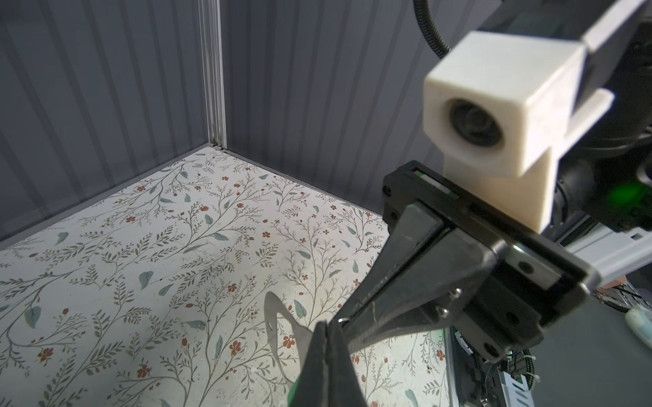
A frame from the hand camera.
- Which object, the point at (82,375) or the point at (200,275), has more distance to the camera?
- the point at (200,275)
- Which is more close to camera, the point at (332,50) or the point at (136,360)?
- the point at (136,360)
- So how far away from us is the point at (130,24) in this picture?
- 0.439 meters
- Of the point at (140,34) and the point at (411,331), which sits deeper in the scene?
- the point at (140,34)
